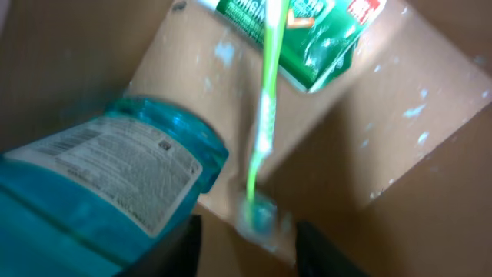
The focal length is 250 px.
### If the robot grabbed the toothpaste tube @ [327, 22] when it meant to grab the bottle @ [103, 184], did it err to the left or right?
Right

### Suppose something hits the toothpaste tube @ [327, 22] on the side next to the bottle @ [103, 184]. Does the toothpaste tube @ [327, 22] move left or right in the image?
Right

